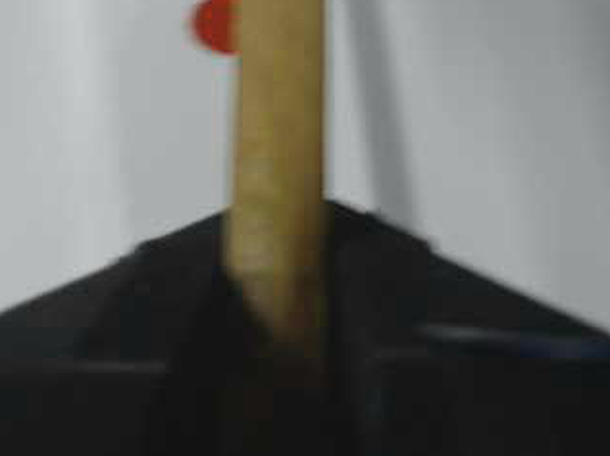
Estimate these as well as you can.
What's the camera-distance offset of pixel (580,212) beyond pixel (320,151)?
16.2 centimeters
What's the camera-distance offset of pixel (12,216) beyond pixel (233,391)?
15.5 centimeters
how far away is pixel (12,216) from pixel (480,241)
10.7 centimeters
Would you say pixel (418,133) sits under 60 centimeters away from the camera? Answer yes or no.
yes
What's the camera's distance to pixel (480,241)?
29.1 centimeters
